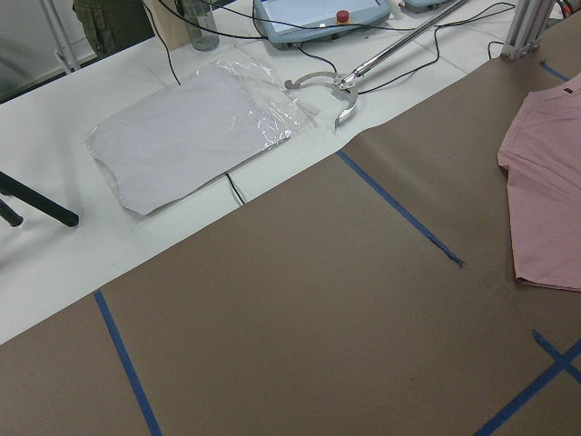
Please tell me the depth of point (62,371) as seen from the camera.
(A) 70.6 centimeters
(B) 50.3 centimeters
B
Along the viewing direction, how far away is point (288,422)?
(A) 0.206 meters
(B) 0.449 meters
B
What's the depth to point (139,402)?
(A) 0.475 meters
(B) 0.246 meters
A
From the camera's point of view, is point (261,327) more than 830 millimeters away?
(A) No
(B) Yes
A
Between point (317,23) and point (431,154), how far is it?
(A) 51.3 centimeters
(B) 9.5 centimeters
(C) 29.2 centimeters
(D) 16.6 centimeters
A
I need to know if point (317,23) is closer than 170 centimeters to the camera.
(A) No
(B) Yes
B
